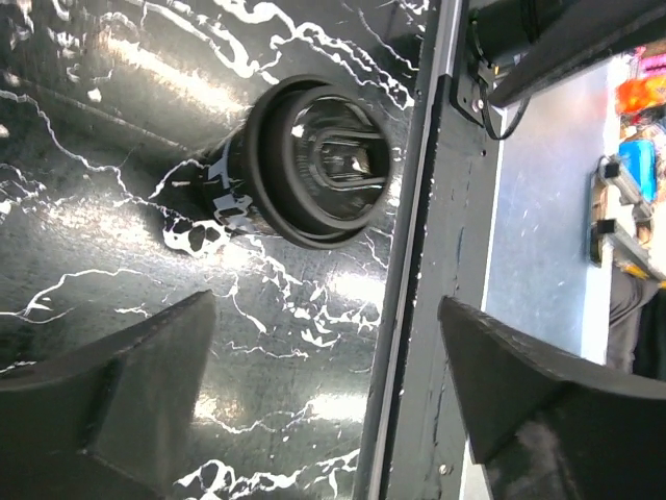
Q: please estimate depth for pixel column 455, row 457
a. 76.6 cm
b. 24.2 cm
c. 136.3 cm
d. 43.0 cm
A: d. 43.0 cm
Q: Compare the depth of pixel column 171, row 32 and pixel column 321, row 74; which is closer to the camera?
a. pixel column 171, row 32
b. pixel column 321, row 74
A: a. pixel column 171, row 32
Q: Guess how far pixel column 125, row 468 is from the lens.
a. 8.6 cm
b. 13.7 cm
c. 21.9 cm
A: a. 8.6 cm
